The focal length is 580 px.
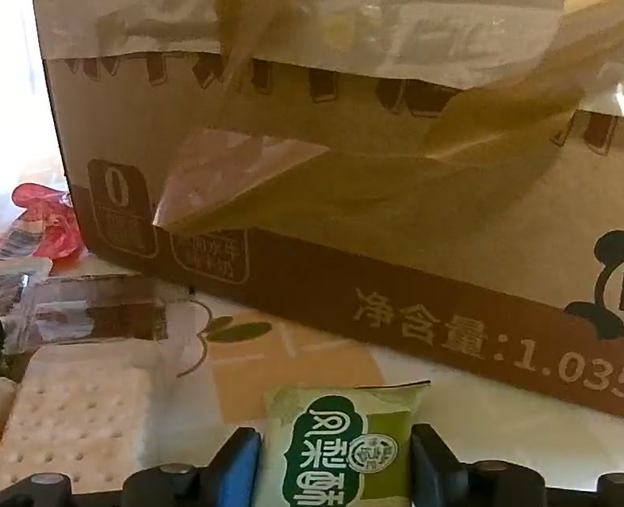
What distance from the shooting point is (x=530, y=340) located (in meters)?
0.173

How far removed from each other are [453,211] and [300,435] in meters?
0.077

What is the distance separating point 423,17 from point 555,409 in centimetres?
12.7

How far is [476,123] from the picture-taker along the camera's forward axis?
0.434ft

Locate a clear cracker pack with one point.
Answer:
[74, 425]

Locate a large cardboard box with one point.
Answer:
(454, 93)

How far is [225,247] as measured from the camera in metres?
0.220

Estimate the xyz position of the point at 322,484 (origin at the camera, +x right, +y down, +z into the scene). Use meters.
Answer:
(0.002, 0.049, 0.119)

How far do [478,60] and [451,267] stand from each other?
2.60 inches

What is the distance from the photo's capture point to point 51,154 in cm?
39.9

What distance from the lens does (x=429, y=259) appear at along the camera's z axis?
0.584 ft

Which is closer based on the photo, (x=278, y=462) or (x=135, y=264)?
(x=278, y=462)

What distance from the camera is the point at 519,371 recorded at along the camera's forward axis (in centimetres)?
18.0

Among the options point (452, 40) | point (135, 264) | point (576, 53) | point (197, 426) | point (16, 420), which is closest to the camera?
point (576, 53)

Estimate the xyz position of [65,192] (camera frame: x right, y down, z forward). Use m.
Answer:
(-0.142, -0.037, 0.321)

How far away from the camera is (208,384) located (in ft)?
0.649

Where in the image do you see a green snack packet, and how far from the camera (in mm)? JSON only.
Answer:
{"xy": [335, 481], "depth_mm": 120}

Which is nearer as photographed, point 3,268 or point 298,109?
point 298,109

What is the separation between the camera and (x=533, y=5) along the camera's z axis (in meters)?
0.122
